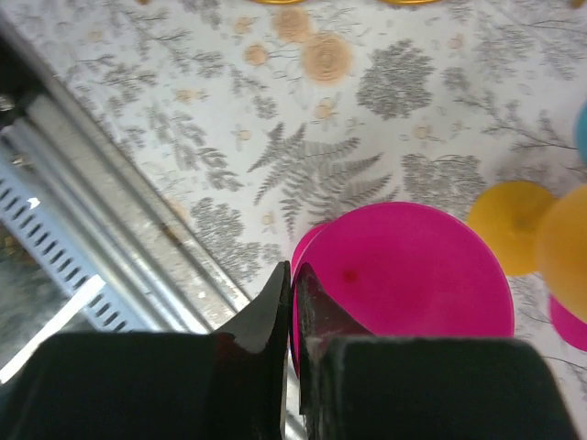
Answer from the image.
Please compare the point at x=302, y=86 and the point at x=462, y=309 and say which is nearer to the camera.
the point at x=462, y=309
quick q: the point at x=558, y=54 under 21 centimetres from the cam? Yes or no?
no
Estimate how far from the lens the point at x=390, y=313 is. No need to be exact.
16 centimetres
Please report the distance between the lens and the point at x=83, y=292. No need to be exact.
33 centimetres
